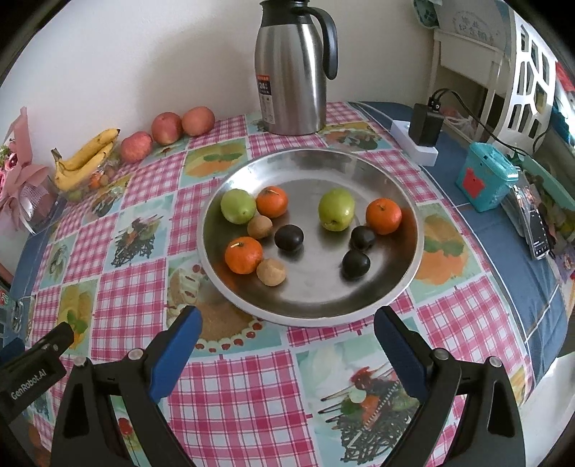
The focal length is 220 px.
Please verify whether the lens is less than 0.6 m from the surface at (195, 162).
yep
how far the surface at (229, 312) from the surface at (316, 176)
Report lengths in m.
0.203 m
How far is the surface at (345, 392) from me, looking through this camera, in m?
0.144 m
depth from camera for the surface at (410, 288)
Report lengths in m.
0.192 m
What's the camera's distance to the surface at (316, 176), in m?
0.285 m
